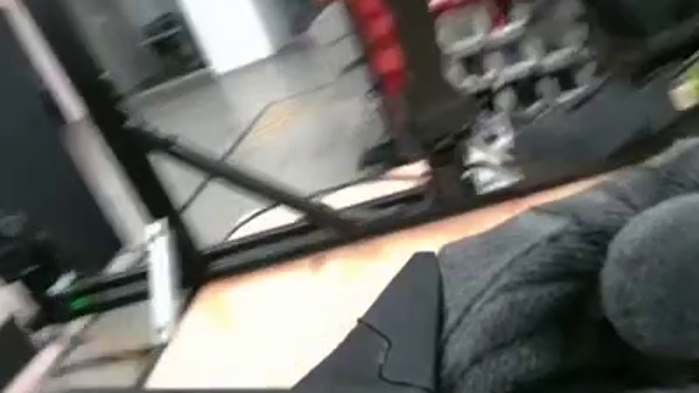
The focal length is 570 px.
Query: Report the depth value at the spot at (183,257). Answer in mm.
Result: about 772mm
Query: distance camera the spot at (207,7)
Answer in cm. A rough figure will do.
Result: about 518cm
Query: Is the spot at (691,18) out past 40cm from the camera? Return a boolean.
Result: false
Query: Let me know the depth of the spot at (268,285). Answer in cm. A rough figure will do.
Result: about 72cm
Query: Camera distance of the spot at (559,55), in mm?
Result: about 2342mm
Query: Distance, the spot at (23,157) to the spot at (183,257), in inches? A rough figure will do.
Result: about 98in
